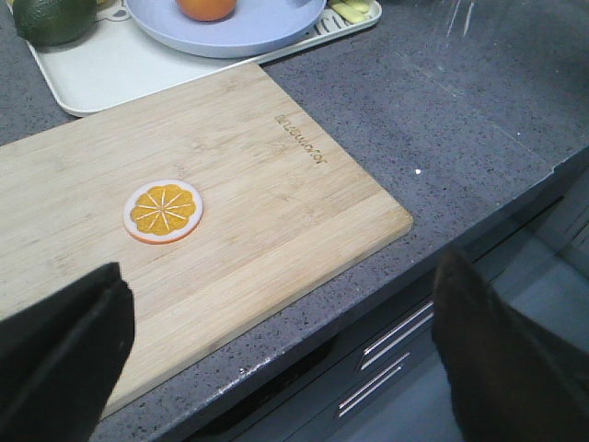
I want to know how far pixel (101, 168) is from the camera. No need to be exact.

36 cm

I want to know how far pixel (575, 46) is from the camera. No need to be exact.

52 cm

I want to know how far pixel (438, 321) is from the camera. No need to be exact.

10 cm

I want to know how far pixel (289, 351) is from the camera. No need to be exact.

29 cm

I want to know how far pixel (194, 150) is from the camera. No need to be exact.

38 cm

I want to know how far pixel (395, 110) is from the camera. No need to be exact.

44 cm

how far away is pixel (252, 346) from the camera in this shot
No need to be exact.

29 cm

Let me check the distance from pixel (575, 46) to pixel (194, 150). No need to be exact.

45 cm

